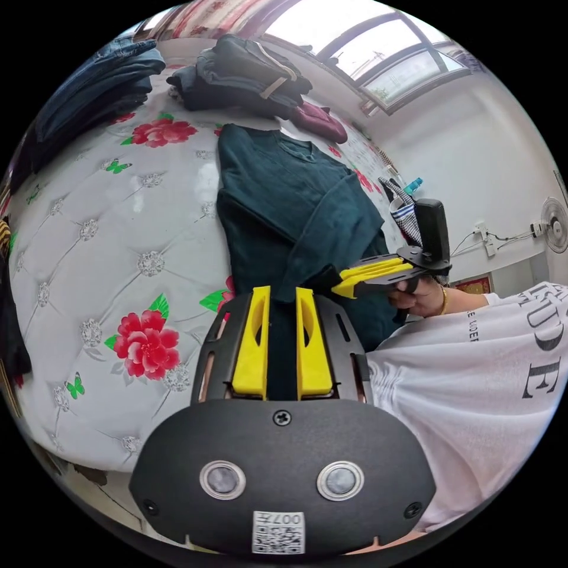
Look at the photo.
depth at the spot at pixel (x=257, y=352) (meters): 0.075
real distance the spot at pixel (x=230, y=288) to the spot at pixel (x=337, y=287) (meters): 0.133
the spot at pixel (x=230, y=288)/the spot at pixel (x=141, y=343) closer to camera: spot at pixel (x=141, y=343)
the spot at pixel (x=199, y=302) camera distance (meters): 0.183
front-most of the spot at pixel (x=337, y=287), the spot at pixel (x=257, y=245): spot at pixel (x=337, y=287)
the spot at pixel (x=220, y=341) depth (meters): 0.078
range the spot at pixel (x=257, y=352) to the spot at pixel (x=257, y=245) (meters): 0.182
